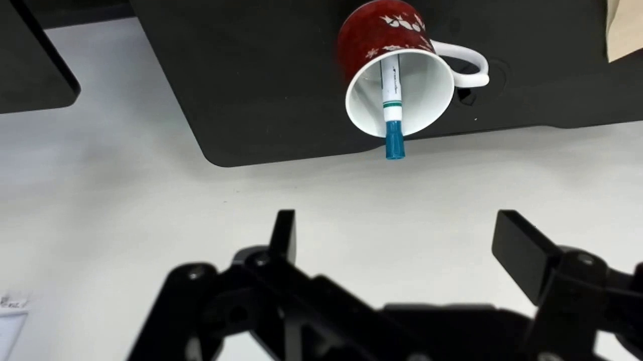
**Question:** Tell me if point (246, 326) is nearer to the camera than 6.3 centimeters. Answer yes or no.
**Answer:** no

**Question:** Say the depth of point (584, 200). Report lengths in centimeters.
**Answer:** Its depth is about 50.3 centimeters.

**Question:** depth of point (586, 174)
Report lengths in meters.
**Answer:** About 0.523 meters from the camera.

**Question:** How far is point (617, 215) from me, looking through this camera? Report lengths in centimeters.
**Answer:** It's 48.7 centimeters away.

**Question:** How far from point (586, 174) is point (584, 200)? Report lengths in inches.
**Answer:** I'd say 1.8 inches.

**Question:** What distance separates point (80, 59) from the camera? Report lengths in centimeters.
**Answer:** About 84.7 centimeters.

